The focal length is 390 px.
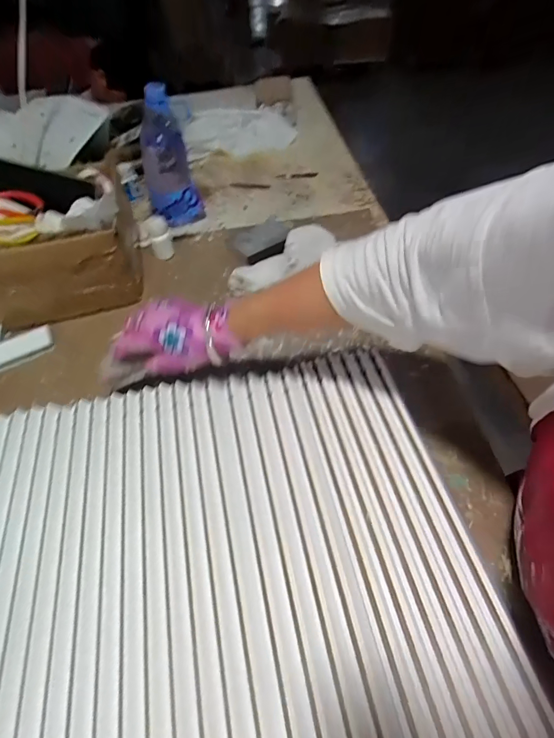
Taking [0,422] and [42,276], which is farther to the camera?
[42,276]

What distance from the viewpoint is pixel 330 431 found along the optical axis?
42.3cm

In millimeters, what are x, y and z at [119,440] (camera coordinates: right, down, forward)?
(-171, 78, 425)

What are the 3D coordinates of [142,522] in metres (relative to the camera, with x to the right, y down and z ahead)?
(-0.128, 0.147, 0.372)

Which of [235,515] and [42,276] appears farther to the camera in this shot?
[42,276]

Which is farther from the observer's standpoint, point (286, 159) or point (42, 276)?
point (286, 159)

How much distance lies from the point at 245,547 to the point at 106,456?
17.9 centimetres

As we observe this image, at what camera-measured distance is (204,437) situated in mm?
427

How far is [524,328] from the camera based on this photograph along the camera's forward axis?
25.2 centimetres

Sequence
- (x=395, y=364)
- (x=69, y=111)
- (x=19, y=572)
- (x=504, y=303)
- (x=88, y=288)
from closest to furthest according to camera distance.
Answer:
1. (x=504, y=303)
2. (x=19, y=572)
3. (x=395, y=364)
4. (x=88, y=288)
5. (x=69, y=111)

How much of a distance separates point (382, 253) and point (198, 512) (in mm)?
290

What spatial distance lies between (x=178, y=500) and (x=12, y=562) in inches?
6.12

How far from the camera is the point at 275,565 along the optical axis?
1.138 ft

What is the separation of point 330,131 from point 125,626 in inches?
45.31

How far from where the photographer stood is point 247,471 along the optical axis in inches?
15.73

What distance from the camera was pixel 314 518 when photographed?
0.37 metres

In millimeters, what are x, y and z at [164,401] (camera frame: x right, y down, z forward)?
(-133, 38, 461)

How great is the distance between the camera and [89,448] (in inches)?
16.72

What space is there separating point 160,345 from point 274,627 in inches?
11.52

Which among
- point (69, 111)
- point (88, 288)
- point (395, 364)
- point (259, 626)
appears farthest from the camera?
point (69, 111)

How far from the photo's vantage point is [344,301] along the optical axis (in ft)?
1.18

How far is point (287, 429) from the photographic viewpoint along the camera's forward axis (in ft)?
1.41

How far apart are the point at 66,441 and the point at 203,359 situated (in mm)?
177
